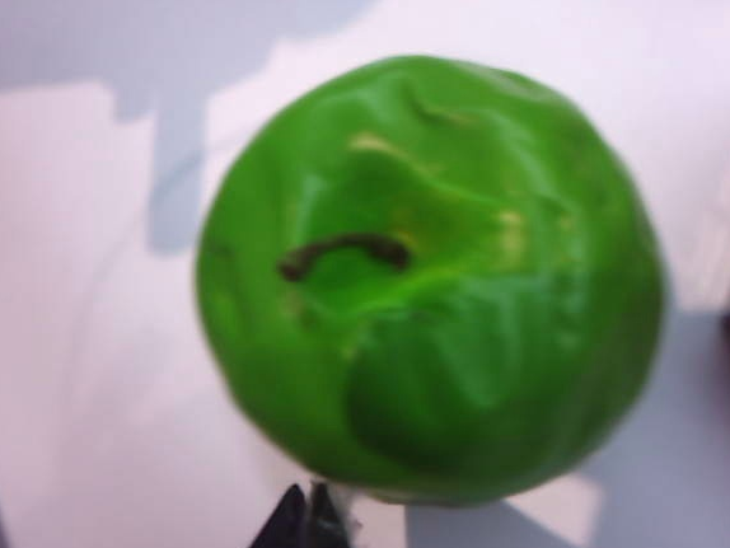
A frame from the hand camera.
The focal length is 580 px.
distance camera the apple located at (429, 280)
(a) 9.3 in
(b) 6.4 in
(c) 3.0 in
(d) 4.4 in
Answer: c
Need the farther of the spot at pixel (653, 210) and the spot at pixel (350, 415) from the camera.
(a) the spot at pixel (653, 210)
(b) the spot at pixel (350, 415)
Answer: a
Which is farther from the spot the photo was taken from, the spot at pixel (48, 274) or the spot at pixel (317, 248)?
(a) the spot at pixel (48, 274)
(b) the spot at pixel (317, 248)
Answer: a
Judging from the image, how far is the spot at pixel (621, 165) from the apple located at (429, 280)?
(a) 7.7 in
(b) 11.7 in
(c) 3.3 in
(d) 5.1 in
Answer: c
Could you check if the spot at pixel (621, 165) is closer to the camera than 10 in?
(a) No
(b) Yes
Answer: b
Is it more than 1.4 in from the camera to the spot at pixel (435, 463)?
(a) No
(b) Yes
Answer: b
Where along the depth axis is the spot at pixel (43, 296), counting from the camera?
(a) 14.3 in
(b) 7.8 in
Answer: b
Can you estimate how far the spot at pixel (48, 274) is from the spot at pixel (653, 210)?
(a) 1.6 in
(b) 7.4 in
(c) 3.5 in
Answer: b
